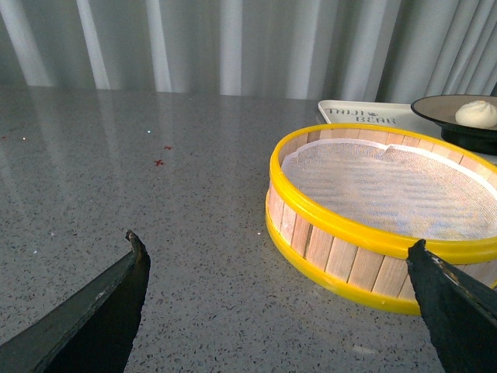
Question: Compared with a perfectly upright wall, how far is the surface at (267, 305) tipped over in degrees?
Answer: 90

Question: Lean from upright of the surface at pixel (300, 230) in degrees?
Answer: 1

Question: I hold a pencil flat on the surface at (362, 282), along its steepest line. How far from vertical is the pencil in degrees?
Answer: 1

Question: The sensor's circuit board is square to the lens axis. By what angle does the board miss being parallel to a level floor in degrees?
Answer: 59

